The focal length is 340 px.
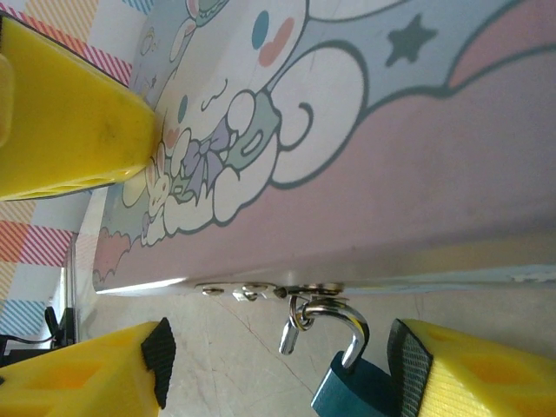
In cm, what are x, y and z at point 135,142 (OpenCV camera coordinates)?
(-4.0, -2.0, 9.9)

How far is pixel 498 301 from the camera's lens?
89 mm

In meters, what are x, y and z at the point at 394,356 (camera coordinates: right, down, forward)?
(0.032, 0.039, 0.089)

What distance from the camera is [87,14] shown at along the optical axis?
1.812 feet

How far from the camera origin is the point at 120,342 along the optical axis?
0.258 feet

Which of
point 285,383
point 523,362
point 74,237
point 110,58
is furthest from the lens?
point 74,237

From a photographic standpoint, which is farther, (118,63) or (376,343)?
(118,63)

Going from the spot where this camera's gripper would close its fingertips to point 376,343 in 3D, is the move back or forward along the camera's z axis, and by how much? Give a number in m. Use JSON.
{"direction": "forward", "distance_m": 0.020}

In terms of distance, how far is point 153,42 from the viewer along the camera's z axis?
0.13 metres

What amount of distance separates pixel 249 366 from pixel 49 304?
2.427 feet

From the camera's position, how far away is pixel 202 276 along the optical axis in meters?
0.06

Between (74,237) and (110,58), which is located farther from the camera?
(74,237)

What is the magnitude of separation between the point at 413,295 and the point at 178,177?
7.9cm

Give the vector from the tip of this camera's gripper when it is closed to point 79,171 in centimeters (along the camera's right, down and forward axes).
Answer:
(-6.0, -4.7, 0.9)

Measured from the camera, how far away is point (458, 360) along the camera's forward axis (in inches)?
2.70

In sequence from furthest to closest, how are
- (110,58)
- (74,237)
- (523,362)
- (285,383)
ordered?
(74,237) → (110,58) → (285,383) → (523,362)

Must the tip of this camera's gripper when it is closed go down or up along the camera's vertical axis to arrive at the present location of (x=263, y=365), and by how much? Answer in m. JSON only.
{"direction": "down", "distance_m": 0.035}

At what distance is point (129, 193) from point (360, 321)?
0.274 feet

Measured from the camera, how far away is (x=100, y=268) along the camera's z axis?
11.9 cm

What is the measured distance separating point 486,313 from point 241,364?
4.57 inches

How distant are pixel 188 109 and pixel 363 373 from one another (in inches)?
3.28

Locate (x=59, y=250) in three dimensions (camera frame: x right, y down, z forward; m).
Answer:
(-0.434, 0.083, 0.685)

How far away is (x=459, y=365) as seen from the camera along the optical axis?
0.07 m

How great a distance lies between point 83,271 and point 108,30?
403 mm

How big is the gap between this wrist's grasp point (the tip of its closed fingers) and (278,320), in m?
0.06

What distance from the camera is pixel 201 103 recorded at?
0.08 meters

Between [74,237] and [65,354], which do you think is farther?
[74,237]
